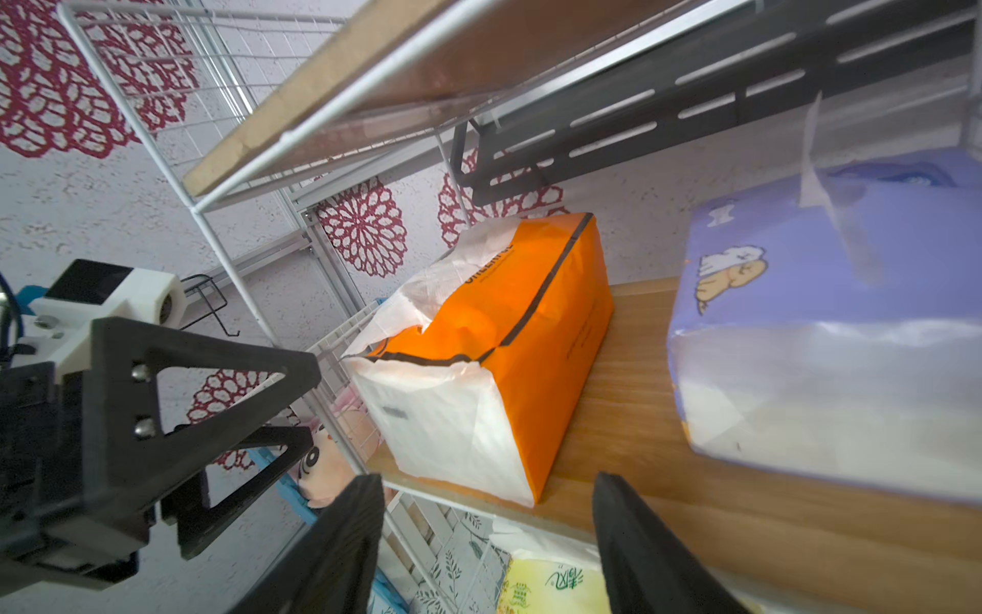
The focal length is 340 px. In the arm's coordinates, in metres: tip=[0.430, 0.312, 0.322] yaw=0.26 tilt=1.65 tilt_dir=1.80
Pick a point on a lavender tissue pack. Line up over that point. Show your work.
Lavender tissue pack: at (826, 329)
Going straight down, the gripper lands: below the image
Offset right in the image ≈ 0.100 m
Offset up in the image ≈ 0.016 m
Image right, in the arm's axes = (cos(yaw), sin(yaw)) = (cos(0.26), sin(0.26)) = (0.966, 0.257)
Image up, in the arm's axes = (-sin(yaw), cos(yaw)) = (-0.257, 0.966)
Move = offset right × image right + offset up × image up = 0.100 × (0.966, 0.257) + 0.016 × (-0.257, 0.966) = (0.092, 0.041) m
Target = tip + move = (0.430, 0.312) + (0.092, 0.041) = (0.522, 0.353) m
Length of the move = √(0.092² + 0.041²) = 0.101 m
Lined up before moving (within 0.02 m)? 0.101 ≥ 0.02, so no
